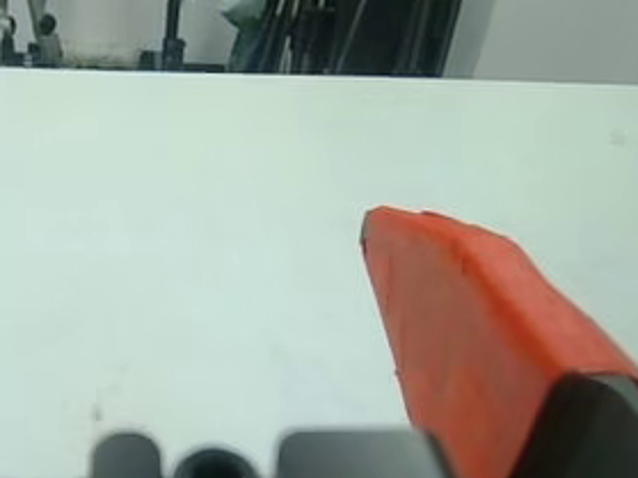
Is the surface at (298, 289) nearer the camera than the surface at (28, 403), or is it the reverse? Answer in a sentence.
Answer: From the camera's viewpoint, the closer of the surface at (298, 289) and the surface at (28, 403) is the surface at (28, 403).
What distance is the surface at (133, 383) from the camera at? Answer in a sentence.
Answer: From the viewpoint of this photo, the surface at (133, 383) is 243 mm away.
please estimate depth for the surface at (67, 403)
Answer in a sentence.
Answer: The distance between the lens and the surface at (67, 403) is 223 mm.
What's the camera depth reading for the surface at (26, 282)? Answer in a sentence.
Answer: The camera sees the surface at (26, 282) at a depth of 287 mm.
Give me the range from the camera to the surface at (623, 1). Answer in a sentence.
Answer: The camera sees the surface at (623, 1) at a depth of 2590 mm.
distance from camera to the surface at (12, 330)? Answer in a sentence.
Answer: The range from the camera to the surface at (12, 330) is 252 mm.
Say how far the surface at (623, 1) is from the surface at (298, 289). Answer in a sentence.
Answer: distance from the surface at (623, 1) to the surface at (298, 289) is roughly 2565 mm
